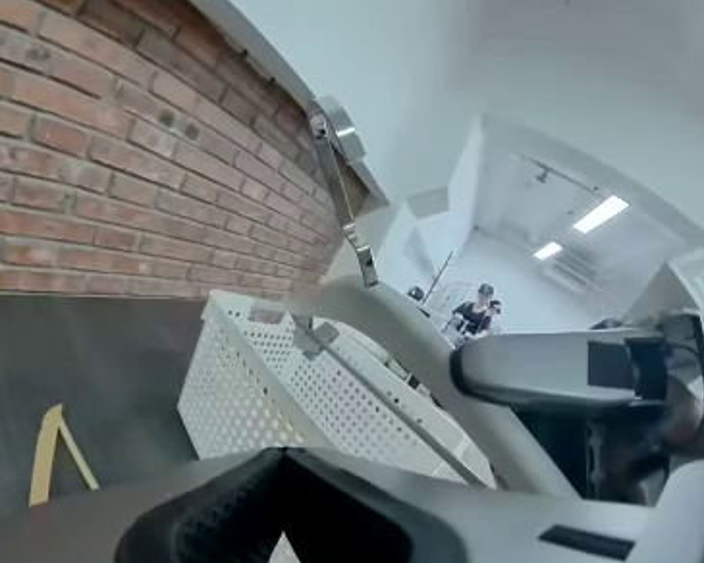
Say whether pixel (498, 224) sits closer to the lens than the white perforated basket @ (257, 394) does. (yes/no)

no

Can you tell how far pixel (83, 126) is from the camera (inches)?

14.2

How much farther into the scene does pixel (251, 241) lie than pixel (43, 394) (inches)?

27.9

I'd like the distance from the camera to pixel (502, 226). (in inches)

217.7

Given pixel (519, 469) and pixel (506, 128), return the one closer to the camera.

pixel (519, 469)

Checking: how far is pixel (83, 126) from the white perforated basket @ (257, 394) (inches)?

22.5

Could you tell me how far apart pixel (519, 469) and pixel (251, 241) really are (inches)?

37.5

